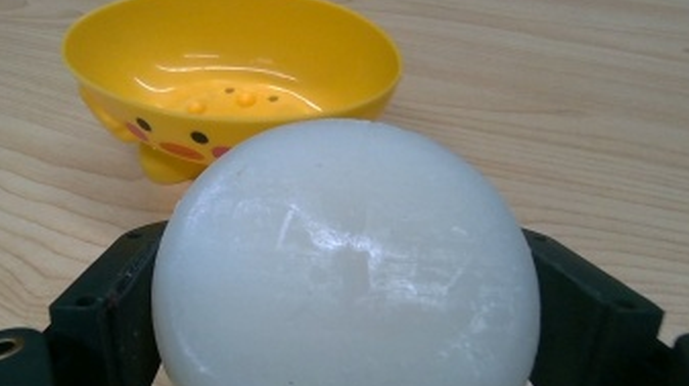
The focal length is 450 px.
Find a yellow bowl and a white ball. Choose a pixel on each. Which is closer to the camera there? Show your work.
Yellow bowl: pixel (205, 66), depth ≈ 19.1 cm
White ball: pixel (346, 286), depth ≈ 6.6 cm
Depths: 6.6 < 19.1
Closer to the camera: white ball
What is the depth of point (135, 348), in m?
0.07
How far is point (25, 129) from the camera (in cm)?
22.5
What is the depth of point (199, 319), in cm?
6.7
